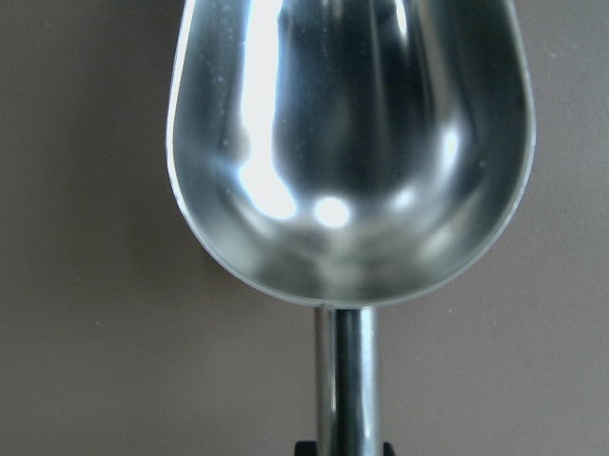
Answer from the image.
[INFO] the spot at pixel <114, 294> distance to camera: 7.2 inches
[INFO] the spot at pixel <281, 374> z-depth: 7.4 inches
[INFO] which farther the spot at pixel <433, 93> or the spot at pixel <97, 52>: the spot at pixel <97, 52>
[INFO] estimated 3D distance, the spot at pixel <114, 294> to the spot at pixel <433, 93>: 5.8 inches
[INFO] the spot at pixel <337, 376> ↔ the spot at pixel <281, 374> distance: 3.7 inches
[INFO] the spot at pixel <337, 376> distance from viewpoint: 4.0 inches
